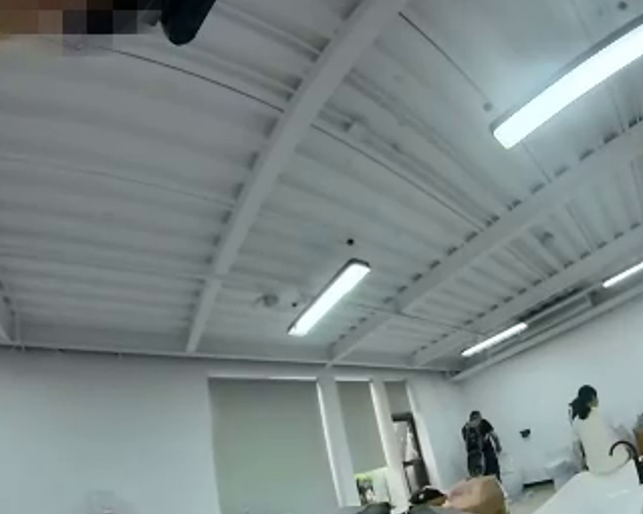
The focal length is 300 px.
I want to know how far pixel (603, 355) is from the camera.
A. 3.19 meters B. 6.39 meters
A.
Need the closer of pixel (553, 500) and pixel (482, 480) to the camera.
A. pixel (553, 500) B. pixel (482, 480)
A.
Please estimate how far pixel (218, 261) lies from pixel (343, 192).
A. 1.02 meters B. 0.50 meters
A.
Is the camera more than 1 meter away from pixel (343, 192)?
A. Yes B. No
A.
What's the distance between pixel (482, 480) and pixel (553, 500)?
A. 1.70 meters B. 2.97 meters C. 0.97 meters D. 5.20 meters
A.
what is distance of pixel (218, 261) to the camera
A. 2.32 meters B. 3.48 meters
A.
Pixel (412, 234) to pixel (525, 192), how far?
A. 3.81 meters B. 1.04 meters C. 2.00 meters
B.
